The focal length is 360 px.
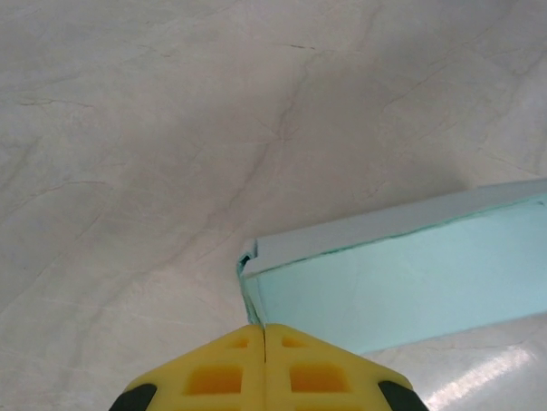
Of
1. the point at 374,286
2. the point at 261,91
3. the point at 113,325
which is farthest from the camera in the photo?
the point at 261,91

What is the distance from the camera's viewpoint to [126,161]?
0.233 metres

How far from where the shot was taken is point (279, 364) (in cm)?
6.9

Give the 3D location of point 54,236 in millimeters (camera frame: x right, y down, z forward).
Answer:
(-141, 20, 224)

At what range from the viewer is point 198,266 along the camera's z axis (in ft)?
0.738

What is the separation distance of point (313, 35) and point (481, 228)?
185 mm

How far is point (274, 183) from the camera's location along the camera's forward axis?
23.5 centimetres

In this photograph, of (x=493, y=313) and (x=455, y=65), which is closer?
(x=493, y=313)

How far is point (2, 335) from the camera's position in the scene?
213mm

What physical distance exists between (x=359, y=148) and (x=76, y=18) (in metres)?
0.220

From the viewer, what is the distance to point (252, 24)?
9.94 inches

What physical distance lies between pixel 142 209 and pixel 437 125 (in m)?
0.206

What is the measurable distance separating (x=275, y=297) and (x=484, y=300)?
0.252 feet

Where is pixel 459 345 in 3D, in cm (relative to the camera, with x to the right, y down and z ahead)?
(11.7, 8.8, 22.4)

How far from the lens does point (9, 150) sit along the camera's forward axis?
0.759 feet

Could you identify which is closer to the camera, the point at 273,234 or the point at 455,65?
the point at 273,234

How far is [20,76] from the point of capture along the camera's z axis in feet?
0.786

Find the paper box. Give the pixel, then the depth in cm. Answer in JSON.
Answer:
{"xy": [405, 281], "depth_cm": 12.7}
